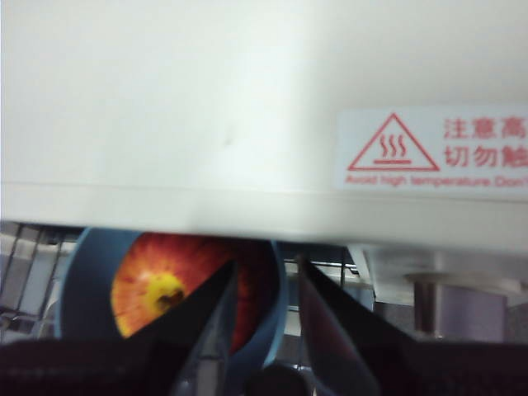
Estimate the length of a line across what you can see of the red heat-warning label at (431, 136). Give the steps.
Actual size ≈ 2.0 cm
Endpoints: (431, 106), (431, 192)
Apparent size = 192 − 106 = 86 px
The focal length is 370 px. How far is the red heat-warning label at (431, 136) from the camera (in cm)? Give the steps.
Depth = focal length × actual size / apparent size = 370 × 2.0 / 86 = 8.6 cm
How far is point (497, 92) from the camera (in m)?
0.08
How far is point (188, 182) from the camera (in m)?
0.10
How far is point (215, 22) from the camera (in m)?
0.11
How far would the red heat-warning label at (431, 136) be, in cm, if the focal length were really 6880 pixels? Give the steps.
Depth = focal length × actual size / apparent size = 6880 × 2.0 / 86 = 160.0 cm
